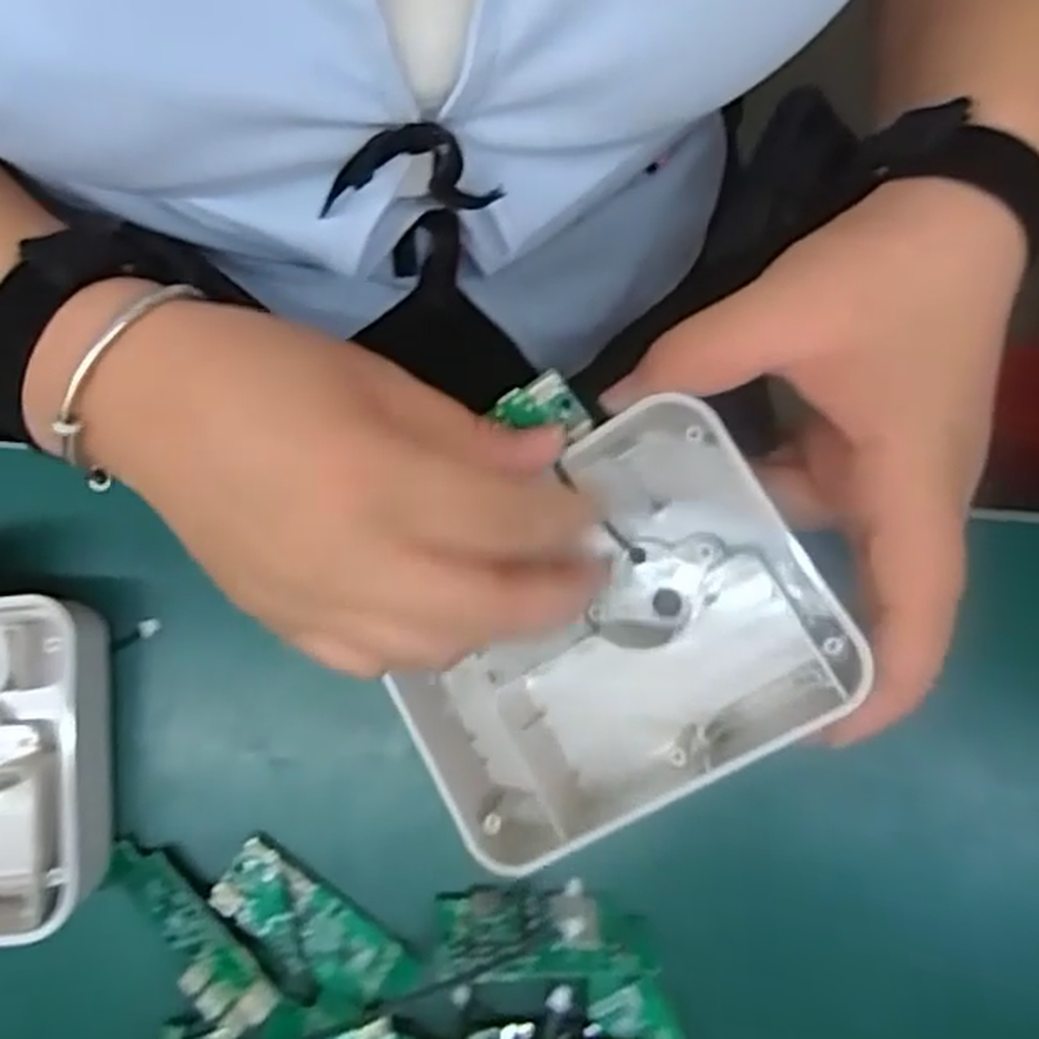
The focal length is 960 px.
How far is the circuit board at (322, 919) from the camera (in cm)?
31.0
